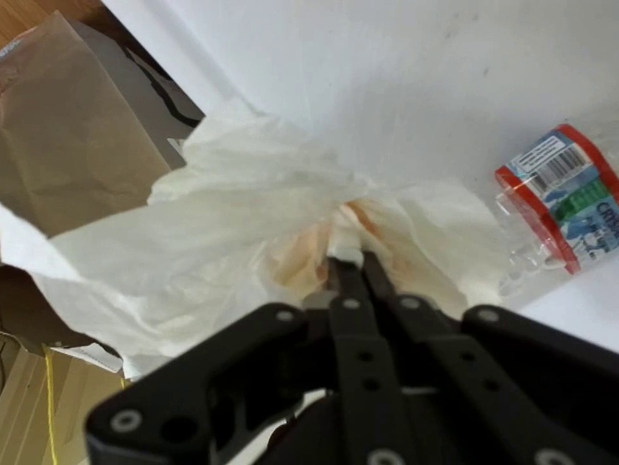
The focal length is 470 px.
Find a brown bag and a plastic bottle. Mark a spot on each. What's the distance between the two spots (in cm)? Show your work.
Brown bag: pixel (39, 139), depth ≈ 42.6 cm
Plastic bottle: pixel (587, 185), depth ≈ 23.4 cm
Difference in the image plane ≈ 36.7 cm
Depth difference = 42.6 - 23.4 = 19.2 cm
Total distance = sqrt(difference in the image plane^2 + depth difference^2) = sqrt(36.7^2 + 19.2^2) = 41.4 cm
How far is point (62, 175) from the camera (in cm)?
40.1
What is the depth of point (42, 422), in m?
1.495
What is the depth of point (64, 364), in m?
1.603
